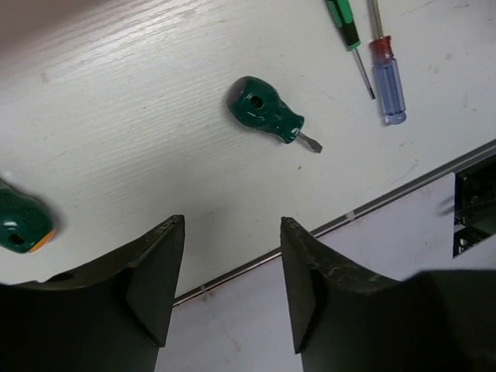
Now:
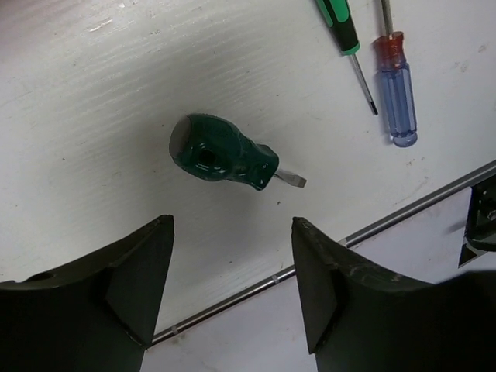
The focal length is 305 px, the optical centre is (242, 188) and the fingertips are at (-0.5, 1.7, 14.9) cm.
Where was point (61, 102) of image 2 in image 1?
[152, 64]
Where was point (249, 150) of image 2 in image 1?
[284, 106]
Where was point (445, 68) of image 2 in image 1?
[423, 69]
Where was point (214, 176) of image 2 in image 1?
[257, 123]
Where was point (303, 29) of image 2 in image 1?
[320, 29]
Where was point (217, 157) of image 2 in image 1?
[263, 104]
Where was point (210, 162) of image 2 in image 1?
[258, 107]
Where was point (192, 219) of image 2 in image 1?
[231, 175]
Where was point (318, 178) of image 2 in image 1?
[331, 148]
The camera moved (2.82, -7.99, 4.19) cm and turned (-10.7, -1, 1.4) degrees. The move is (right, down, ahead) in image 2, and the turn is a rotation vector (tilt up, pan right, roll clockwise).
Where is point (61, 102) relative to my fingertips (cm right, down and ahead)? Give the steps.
Match in image 1: (152, 64)
Lens distortion: small
With the camera's turn undone = (152, 64) rotated by (10.7, 1, -1.4) degrees = (145, -5)
Parallax in y = -5 - 102 = -107 px
Pixels from centre = -5 - 188 = -193 px
Depth = (focal length * move down - pixels from centre * move ahead) / parallax = (305 * (-7.99) - (-193) * 4.19) / (-107) = (-2436.95 - (-808.67)) / (-107) = -1628.28 / (-107) = 15.2 cm
Right of the camera = (x - centre x) * depth / focal length = (61 - 242) * 15.2 / 305 = -9.0 cm
Down from the camera = (y - centre y) * depth / focal length = (102 - 188) * 15.2 / 305 = -4.3 cm
Offset = (right, down, depth) - fingertips = (-9.0, -4.3, 15.2) - (-0.5, 1.7, 14.9) = (-8.5, -6.0, 0.3) cm
Between the fingers? no
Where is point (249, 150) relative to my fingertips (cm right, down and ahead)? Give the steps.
Match in image 1: (284, 106)
Lens distortion: small
With the camera's turn undone = (284, 106) rotated by (10.7, 1, -1.4) degrees = (290, 39)
Parallax in y = 39 - 150 = -111 px
Pixels from centre = 39 - 188 = -149 px
Depth = (focal length * move down - pixels from centre * move ahead) / parallax = (305 * (-7.99) - (-149) * 4.19) / (-111) = (-2436.95 - (-624.31)) / (-111) = -1812.64 / (-111) = 16.3 cm
Right of the camera = (x - centre x) * depth / focal length = (249 - 242) * 16.3 / 305 = 0.4 cm
Down from the camera = (y - centre y) * depth / focal length = (150 - 188) * 16.3 / 305 = -2.0 cm
Offset = (right, down, depth) - fingertips = (0.4, -2.0, 16.3) - (-0.5, 1.7, 14.9) = (0.9, -3.7, 1.4) cm
Between the fingers? no
